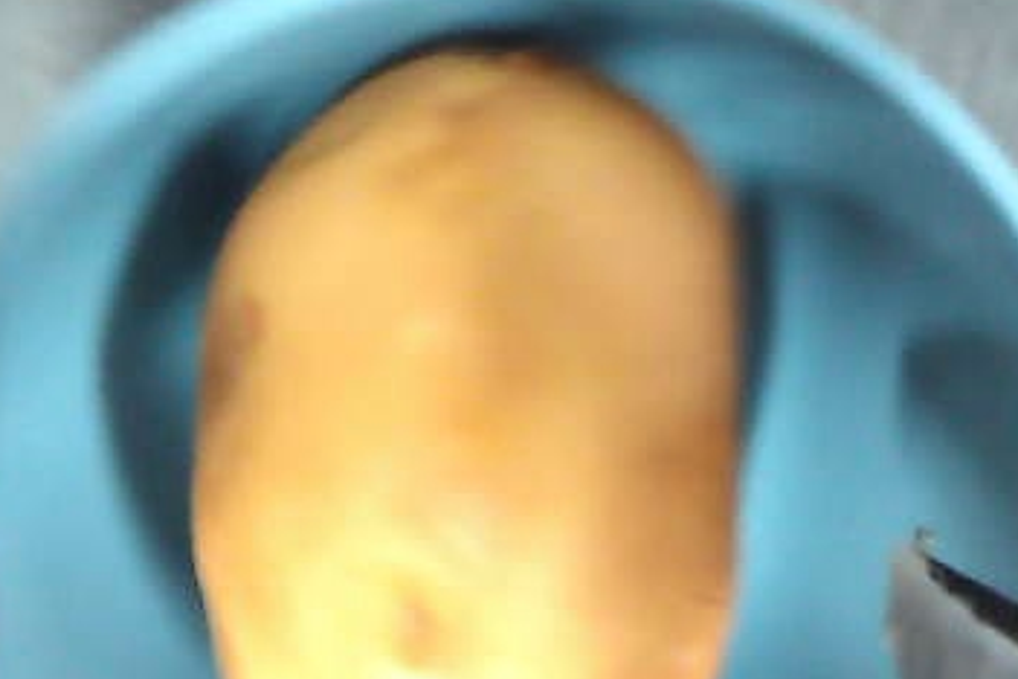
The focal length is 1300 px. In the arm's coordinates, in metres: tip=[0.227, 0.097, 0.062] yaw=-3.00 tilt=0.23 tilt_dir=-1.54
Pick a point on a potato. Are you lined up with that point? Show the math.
Potato: pixel (468, 433)
Going straight down, the gripper lands at: (459, 570)
Offset right in the image ≈ 0.001 m
Offset up in the image ≈ 0.013 m
Image right, in the arm's axes = (cos(yaw), sin(yaw)) = (cos(-3.00), sin(-3.00)) = (-0.990, -0.141)
Image up, in the arm's axes = (-sin(yaw), cos(yaw)) = (0.141, -0.990)
Move = offset right × image right + offset up × image up = 0.001 × (-0.990, -0.141) + 0.013 × (0.141, -0.990) = (0.001, -0.013) m
Target = tip + move = (0.227, 0.097) + (0.001, -0.013) = (0.228, 0.084) m
Distance to move = √(0.001² + (-0.013)²) = 0.013 m
Lined up (within 0.02 m)? 0.013 < 0.02, so yes
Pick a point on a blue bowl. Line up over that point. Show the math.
Blue bowl: pixel (961, 390)
Going straight down, the gripper lands at: (459, 570)
Offset right in the image ≈ 0.058 m
Offset up in the image ≈ 0.016 m
Image right, in the arm's axes = (cos(yaw), sin(yaw)) = (cos(-3.00), sin(-3.00)) = (-0.990, -0.141)
Image up, in the arm's axes = (-sin(yaw), cos(yaw)) = (0.141, -0.990)
Move = offset right × image right + offset up × image up = 0.058 × (-0.990, -0.141) + 0.016 × (0.141, -0.990) = (-0.055, -0.024) m
Target = tip + move = (0.227, 0.097) + (-0.055, -0.024) = (0.172, 0.073) m
Distance to move = √((-0.055)² + (-0.024)²) = 0.060 m
Already lined up (within 0.02 m)? 0.060 ≥ 0.02, so no
